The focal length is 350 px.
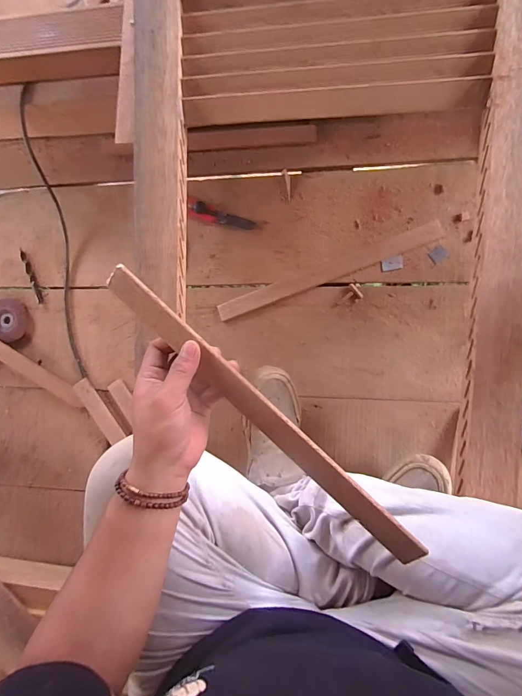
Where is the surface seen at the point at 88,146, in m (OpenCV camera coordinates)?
(-0.325, -0.380, 0.670)

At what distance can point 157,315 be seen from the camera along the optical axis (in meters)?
0.339

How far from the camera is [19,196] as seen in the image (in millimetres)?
686

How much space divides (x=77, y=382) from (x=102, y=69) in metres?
0.524

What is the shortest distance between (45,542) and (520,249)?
0.906m

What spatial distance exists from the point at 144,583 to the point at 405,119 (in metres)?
0.745

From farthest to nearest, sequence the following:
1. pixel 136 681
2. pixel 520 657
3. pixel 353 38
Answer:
pixel 353 38, pixel 136 681, pixel 520 657

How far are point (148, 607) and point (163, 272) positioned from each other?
37.9cm

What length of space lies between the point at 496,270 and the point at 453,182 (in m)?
0.245

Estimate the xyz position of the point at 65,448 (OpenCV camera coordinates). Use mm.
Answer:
(-373, 191, 673)

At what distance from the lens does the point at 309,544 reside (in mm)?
472

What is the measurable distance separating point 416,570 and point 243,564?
19.3 cm

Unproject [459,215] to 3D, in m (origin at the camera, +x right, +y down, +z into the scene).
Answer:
(0.323, -0.215, 0.573)

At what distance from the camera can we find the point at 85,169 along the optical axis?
2.180ft

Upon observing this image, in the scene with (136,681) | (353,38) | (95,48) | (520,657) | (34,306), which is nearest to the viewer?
(520,657)

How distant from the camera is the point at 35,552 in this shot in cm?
67.6

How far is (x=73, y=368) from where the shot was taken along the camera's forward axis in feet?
2.206

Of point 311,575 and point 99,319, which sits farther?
point 99,319

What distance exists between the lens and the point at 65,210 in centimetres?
66.2

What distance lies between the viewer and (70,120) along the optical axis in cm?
61.6

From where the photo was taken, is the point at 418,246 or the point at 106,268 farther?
the point at 106,268

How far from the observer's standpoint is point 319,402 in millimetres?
603

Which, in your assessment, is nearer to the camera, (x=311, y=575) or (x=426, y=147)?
(x=311, y=575)
